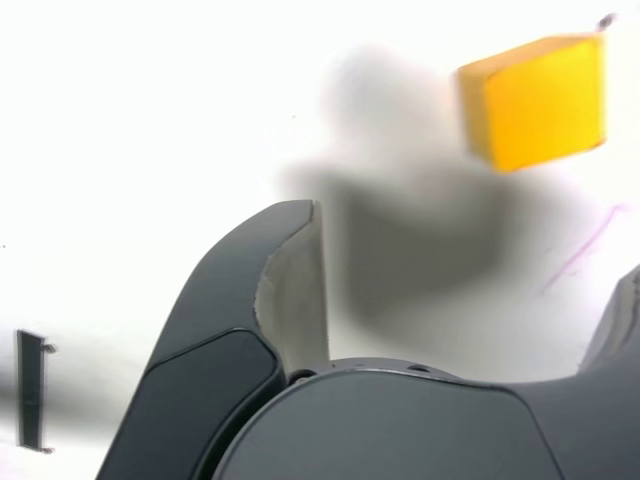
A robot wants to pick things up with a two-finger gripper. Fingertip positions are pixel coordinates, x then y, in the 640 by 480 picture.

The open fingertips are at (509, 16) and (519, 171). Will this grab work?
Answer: Yes

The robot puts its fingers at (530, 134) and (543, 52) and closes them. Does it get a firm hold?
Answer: No

